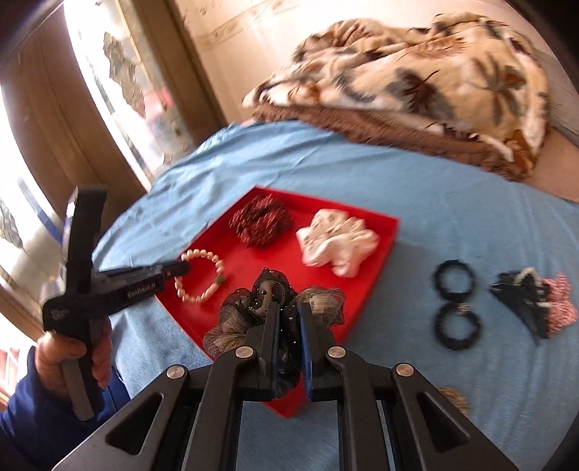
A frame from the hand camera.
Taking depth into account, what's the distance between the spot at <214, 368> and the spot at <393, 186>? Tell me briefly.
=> Close to 36.1 cm.
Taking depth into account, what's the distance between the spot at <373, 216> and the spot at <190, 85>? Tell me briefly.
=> Close to 117.6 cm.
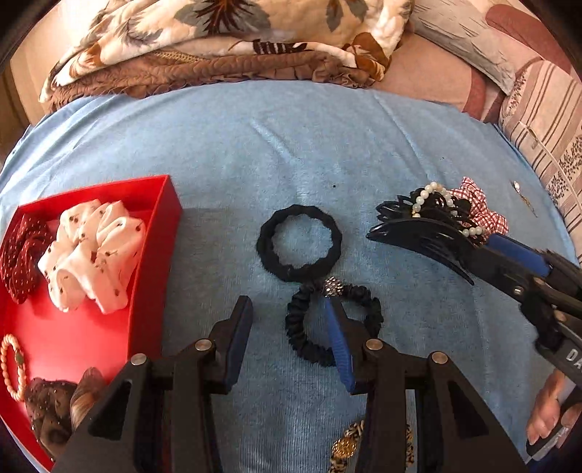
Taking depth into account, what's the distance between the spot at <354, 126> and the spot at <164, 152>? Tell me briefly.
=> Close to 21.0 cm.
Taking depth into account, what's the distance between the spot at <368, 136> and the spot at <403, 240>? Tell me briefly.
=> Close to 13.9 cm.
